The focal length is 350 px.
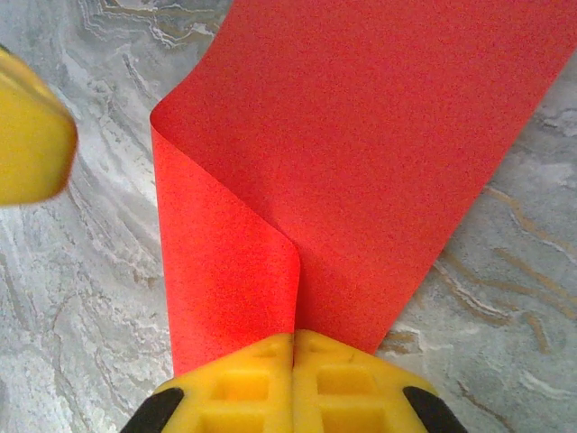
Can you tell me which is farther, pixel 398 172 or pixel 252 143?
pixel 252 143

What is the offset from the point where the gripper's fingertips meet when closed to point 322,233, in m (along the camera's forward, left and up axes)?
(0.002, -0.008, 0.031)

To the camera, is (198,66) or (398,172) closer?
(398,172)

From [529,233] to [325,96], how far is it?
61 mm

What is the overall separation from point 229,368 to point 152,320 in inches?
2.41

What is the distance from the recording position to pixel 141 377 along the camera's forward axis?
121 mm

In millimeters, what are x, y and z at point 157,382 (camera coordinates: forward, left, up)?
(118, 45, -56)

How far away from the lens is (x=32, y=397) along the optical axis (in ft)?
0.482

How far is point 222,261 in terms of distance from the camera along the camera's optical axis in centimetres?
10.8

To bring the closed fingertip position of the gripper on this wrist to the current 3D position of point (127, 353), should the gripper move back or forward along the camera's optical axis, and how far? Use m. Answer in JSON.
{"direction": "forward", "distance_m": 0.032}

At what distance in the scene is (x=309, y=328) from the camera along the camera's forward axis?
0.308ft

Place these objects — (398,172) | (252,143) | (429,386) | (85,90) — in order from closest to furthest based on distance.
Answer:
(429,386), (398,172), (252,143), (85,90)

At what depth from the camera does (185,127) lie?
121 mm

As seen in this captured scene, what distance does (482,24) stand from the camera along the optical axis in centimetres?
8.2

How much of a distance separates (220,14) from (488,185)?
0.102 m

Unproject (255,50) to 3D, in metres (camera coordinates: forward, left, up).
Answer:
(0.111, 0.011, 0.053)

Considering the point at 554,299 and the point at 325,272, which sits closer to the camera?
the point at 554,299

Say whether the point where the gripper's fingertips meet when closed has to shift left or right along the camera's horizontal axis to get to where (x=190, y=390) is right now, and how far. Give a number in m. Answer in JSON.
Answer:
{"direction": "left", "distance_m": 0.019}

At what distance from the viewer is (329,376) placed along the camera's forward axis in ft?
0.234

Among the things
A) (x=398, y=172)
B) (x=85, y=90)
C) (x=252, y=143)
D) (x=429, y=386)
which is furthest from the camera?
(x=85, y=90)

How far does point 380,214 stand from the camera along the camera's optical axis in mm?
89

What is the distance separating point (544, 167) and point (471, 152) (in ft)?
0.049

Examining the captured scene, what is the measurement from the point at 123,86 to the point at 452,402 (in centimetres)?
15.3

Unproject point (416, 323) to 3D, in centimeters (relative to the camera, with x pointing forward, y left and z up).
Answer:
(8.5, -3.0, -2.6)

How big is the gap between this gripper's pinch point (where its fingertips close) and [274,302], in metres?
0.014

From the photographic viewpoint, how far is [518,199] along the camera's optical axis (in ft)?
0.255

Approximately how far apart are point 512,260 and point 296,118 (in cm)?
6.6
